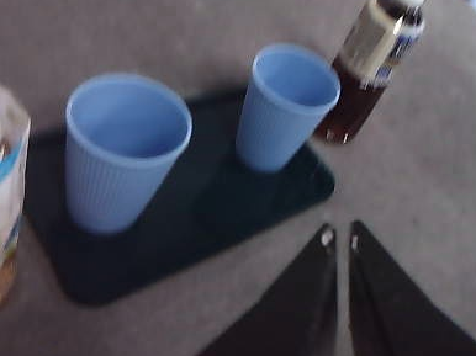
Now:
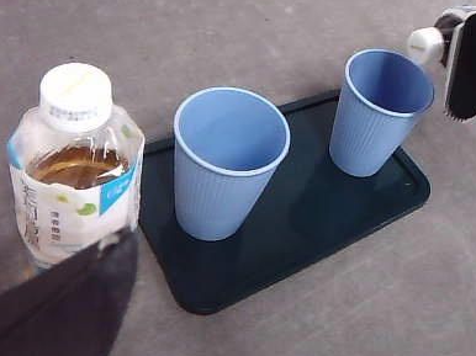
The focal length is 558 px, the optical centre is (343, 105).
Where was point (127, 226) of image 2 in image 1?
[9, 214]
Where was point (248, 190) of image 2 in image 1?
[145, 181]
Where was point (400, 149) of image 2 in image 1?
[306, 145]
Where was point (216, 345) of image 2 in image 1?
[106, 338]
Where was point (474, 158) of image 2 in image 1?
[378, 155]
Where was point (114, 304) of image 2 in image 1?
on the gripper
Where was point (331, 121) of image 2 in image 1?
[237, 114]
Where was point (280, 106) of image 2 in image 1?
[185, 98]
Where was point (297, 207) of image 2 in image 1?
[199, 200]
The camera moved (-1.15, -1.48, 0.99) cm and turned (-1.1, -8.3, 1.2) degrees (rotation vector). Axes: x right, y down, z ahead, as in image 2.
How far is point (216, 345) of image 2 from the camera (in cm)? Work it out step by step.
Match in image 1: (106, 338)
Lens distortion: small
With the camera's turn undone = (106, 338) rotated by (1.1, 8.3, -1.2) degrees = (202, 319)
Disparity in y = 319 - 345 = -26 px
Pixels from centre = 319 - 105 = 214 px
Depth = (focal length * move down - pixels from centre * move ahead) / disparity = (558 * (-1.48) - 214 * 0.99) / (-26) = (-825.84 - 211.86) / (-26) = -1037.7 / (-26) = 39.9 cm
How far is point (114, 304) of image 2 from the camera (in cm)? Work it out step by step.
Match in image 1: it moves with the camera, so can't triangulate
Depth by eye ~ 11.0 cm
